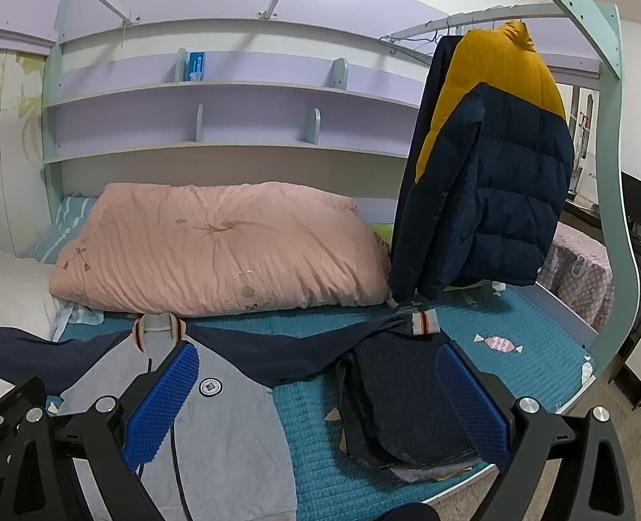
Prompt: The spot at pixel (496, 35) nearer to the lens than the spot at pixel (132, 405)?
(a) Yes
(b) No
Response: b

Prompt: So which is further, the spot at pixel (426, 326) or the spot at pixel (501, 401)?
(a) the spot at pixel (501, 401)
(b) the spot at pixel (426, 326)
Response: b

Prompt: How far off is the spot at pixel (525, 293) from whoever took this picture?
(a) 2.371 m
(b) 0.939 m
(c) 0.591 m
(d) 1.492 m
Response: b

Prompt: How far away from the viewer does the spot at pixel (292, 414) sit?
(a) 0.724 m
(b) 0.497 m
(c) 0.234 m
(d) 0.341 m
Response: b

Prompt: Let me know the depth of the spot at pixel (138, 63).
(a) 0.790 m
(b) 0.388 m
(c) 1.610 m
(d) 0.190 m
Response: a

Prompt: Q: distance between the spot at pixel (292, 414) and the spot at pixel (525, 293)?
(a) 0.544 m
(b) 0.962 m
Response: b

